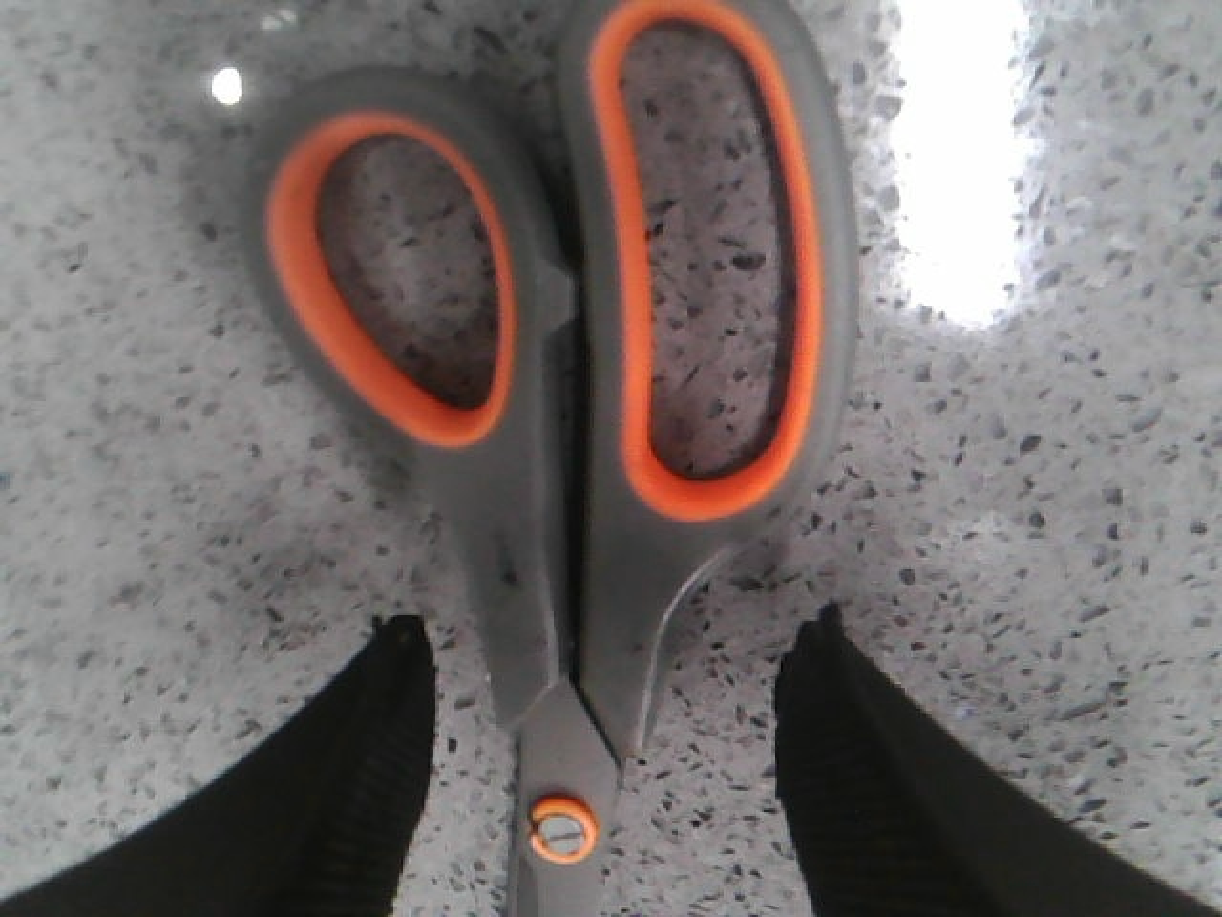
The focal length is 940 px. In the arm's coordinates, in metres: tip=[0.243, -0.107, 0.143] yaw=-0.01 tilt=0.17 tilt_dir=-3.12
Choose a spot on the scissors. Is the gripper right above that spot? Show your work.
Scissors: at (583, 558)
Where the gripper would land: (625, 623)
Offset right in the picture ~ -0.007 m
Offset up in the picture ~ 0.008 m
Picture right, in the arm's axes = (cos(yaw), sin(yaw)) = (cos(-0.01), sin(-0.01)) = (1.000, -0.010)
Picture up, in the arm's axes = (-sin(yaw), cos(yaw)) = (0.010, 1.000)
Move = offset right * picture right + offset up * picture up = -0.007 * (1.000, -0.010) + 0.008 * (0.010, 1.000) = (-0.007, 0.008) m
New position = tip + move = (0.243, -0.107) + (-0.007, 0.008) = (0.236, -0.099) m
Distance to move = sqrt((-0.007)**2 + 0.008**2) = 0.011 m
Lined up (within 0.02 m)? 0.011 < 0.02, so yes
